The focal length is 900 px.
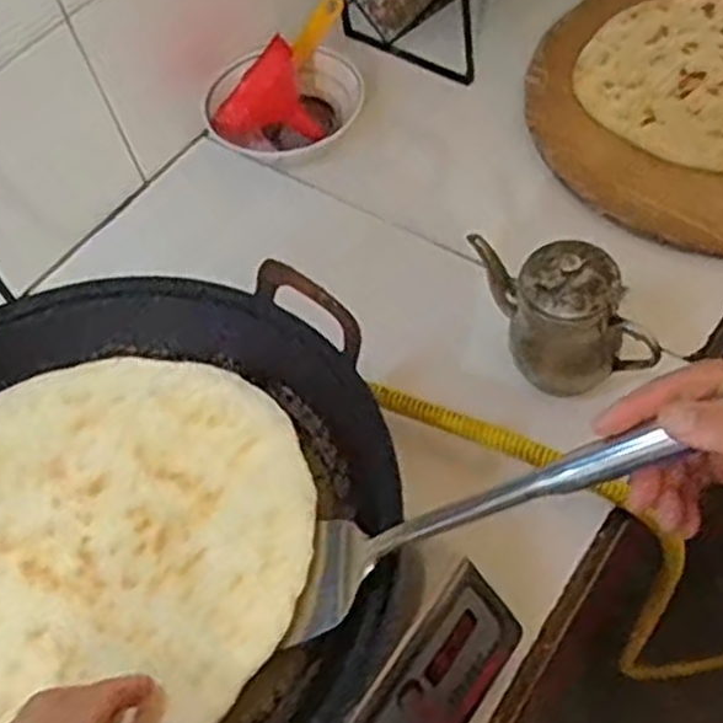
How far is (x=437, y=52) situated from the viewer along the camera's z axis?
1.009m

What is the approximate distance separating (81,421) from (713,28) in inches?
30.86

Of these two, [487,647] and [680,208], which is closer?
[487,647]

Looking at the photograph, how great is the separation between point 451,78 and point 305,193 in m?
0.233

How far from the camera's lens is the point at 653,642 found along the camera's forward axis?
4.168 feet

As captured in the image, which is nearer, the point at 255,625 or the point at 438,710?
the point at 255,625

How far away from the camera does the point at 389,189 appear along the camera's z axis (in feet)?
3.079

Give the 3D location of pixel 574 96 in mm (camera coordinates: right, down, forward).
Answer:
(232, -286, 943)

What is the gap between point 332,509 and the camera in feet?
1.894

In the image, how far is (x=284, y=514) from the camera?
1.796 ft

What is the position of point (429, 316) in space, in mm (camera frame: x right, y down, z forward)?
(67, -42, 842)

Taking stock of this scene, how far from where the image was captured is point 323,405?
602 millimetres

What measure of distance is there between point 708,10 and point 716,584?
0.775 metres

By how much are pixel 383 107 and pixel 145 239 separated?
312 mm

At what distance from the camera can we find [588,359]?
726mm

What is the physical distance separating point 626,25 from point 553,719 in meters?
0.969

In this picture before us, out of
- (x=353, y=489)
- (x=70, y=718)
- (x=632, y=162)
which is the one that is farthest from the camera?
(x=632, y=162)

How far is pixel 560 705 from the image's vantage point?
51.53 inches

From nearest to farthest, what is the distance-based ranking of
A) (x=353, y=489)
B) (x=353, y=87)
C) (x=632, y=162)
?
(x=353, y=489)
(x=632, y=162)
(x=353, y=87)

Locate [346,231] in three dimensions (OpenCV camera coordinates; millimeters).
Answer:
(-12, -130, 905)

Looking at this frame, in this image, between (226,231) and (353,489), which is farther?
(226,231)

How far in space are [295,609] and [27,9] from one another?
561 mm

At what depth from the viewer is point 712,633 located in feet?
4.065
